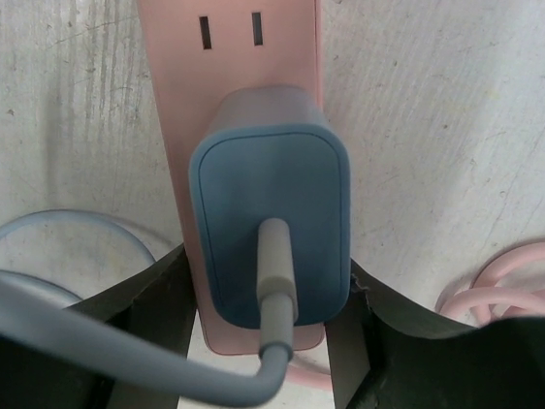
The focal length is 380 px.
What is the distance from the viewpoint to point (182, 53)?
97 millimetres

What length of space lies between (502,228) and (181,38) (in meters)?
0.15

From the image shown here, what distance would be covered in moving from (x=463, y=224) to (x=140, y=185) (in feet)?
0.43

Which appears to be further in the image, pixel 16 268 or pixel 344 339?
pixel 16 268

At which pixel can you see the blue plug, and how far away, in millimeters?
(269,209), 80 millimeters

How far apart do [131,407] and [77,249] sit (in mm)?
85

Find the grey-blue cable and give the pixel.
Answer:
(92, 345)

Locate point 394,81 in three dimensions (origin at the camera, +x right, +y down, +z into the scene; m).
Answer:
(0.042, -0.042, 0.130)

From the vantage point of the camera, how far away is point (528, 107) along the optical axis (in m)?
0.14

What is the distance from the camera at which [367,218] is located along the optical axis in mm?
152

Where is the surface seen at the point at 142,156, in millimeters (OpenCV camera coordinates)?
(-46, -17, 134)

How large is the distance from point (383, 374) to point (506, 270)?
0.14m

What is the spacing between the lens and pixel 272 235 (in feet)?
0.25

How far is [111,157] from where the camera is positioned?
0.436 feet

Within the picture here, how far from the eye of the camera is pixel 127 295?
90 millimetres

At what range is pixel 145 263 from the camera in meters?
0.15

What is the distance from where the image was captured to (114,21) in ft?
0.38

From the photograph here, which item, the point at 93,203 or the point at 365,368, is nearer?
the point at 365,368

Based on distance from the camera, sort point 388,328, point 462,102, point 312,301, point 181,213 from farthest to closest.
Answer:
point 462,102 > point 181,213 > point 312,301 > point 388,328
